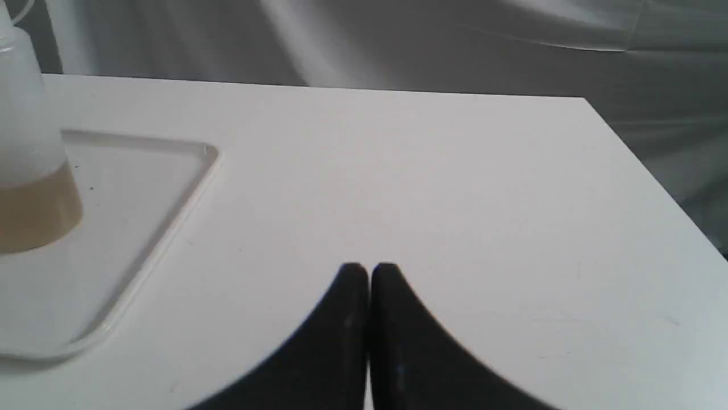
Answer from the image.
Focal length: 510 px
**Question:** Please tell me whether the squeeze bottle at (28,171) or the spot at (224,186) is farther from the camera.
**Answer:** The spot at (224,186)

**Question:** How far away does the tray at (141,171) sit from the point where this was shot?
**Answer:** Approximately 18.1 in

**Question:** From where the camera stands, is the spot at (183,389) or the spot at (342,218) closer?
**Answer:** The spot at (183,389)

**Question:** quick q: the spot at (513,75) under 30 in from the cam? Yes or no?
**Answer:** No

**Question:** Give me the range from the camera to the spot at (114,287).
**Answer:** Approximately 13.5 in

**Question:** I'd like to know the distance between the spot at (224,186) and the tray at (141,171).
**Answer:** Approximately 3.0 in

